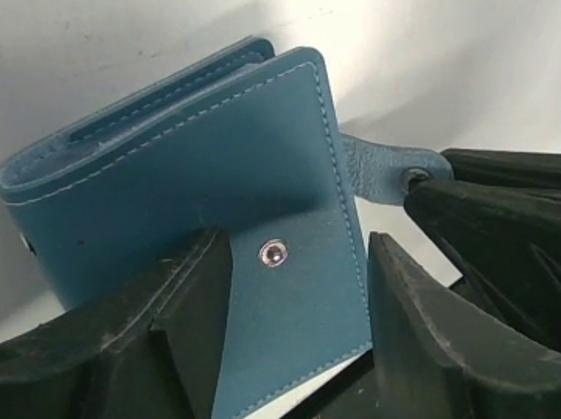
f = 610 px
L/R of the blue cover at pixel (230,143) w.r.t. gripper:
Left.
fingertip plane to the blue cover at pixel (230,143):
0.010 meters.
